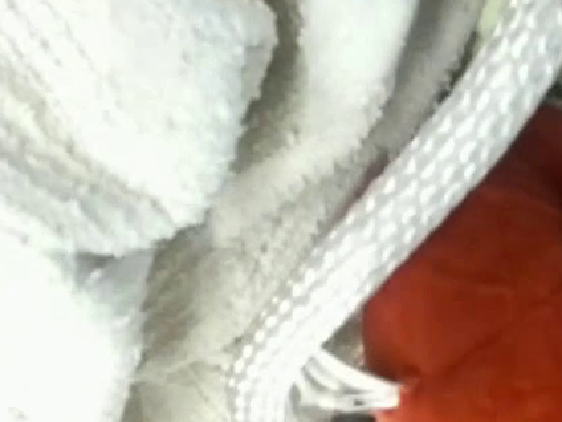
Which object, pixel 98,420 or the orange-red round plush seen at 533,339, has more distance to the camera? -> pixel 98,420
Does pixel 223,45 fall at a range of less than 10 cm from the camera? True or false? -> false
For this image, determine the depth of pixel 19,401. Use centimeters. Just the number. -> 20.9
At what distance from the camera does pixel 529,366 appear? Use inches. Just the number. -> 6.8
